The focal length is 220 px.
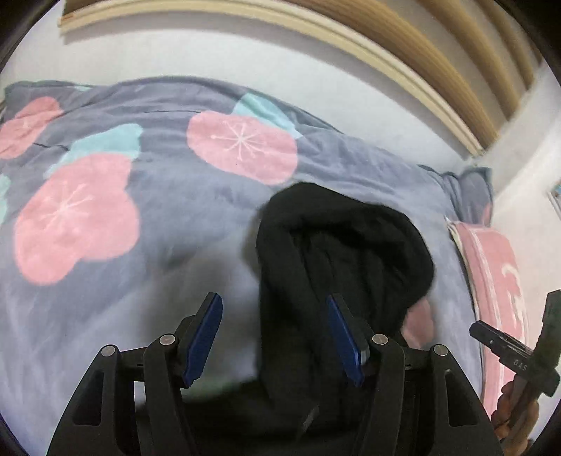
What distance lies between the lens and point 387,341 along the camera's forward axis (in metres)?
0.071

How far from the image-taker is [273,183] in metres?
0.350

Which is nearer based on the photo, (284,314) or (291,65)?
(284,314)

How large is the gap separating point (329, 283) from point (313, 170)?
9.39 inches

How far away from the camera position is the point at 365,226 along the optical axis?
10.19 inches

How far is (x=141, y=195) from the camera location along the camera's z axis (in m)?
0.246

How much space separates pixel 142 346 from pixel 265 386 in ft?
0.420

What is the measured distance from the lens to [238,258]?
26.1 cm

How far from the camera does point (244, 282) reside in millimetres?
247

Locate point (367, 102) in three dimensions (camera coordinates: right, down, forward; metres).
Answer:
(0.238, -0.359, 0.459)

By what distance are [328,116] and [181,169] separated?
0.411m

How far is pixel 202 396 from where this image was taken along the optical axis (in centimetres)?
16.2

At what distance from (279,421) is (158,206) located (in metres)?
0.285

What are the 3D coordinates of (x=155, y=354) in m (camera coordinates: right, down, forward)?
(-0.045, 0.043, 0.063)

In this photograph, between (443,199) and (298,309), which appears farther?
(443,199)

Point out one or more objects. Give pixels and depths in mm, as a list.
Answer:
- grey-blue duvet [147,218]: 237 mm
- black hooded garment [337,259]: 262 mm

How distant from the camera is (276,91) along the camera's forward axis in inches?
17.27

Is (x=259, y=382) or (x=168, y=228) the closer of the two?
(x=259, y=382)
